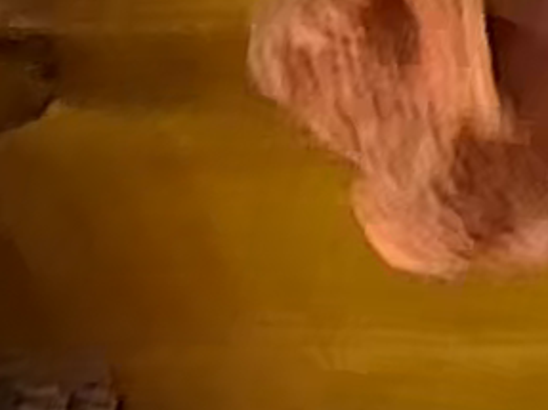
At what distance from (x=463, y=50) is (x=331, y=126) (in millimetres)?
51

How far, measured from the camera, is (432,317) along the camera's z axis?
1.942 feet

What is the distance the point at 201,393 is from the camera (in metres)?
0.682

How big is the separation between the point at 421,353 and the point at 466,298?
0.131 feet

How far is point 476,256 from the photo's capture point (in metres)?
0.375

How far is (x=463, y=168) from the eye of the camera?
0.358 meters

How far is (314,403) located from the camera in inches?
26.50

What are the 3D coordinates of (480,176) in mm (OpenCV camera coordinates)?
(52, -7, 359)

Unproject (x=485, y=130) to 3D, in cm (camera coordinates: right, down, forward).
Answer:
(5.2, -1.8, 35.0)

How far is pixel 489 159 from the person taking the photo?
0.357 metres

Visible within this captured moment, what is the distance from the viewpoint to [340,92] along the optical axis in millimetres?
366

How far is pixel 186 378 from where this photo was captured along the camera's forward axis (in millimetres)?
676

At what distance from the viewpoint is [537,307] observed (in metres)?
0.593

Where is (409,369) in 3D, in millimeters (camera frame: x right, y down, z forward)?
(58, 70, 622)
